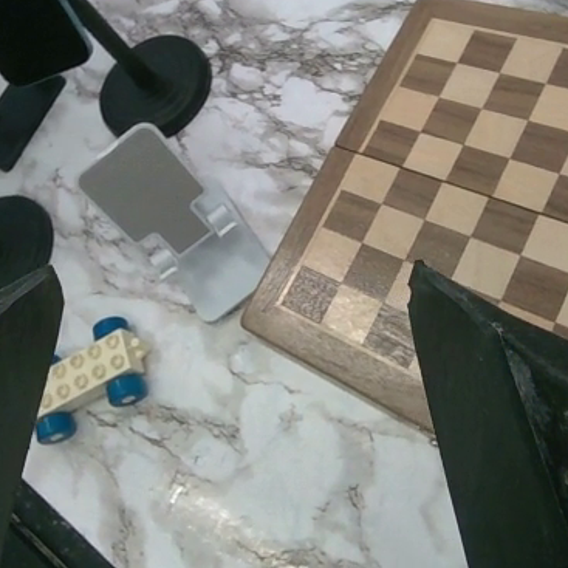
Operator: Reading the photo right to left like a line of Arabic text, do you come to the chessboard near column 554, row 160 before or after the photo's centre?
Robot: before
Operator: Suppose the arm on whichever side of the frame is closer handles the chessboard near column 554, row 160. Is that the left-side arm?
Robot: no
